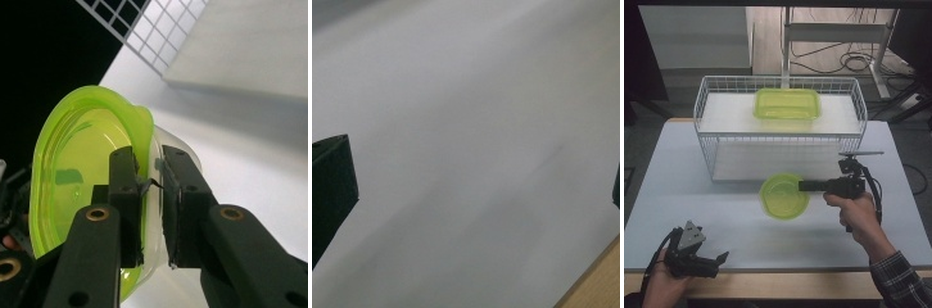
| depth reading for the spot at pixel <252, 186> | 247 millimeters. |
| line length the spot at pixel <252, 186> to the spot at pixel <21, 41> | 1041 millimeters. |
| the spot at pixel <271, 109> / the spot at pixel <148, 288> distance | 204 millimeters. |
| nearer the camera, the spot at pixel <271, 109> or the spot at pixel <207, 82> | The spot at pixel <271, 109>. |
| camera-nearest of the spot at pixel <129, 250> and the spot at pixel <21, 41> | The spot at pixel <129, 250>. |
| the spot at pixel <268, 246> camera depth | 65 millimeters. |
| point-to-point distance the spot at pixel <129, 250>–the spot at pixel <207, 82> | 266 millimeters. |
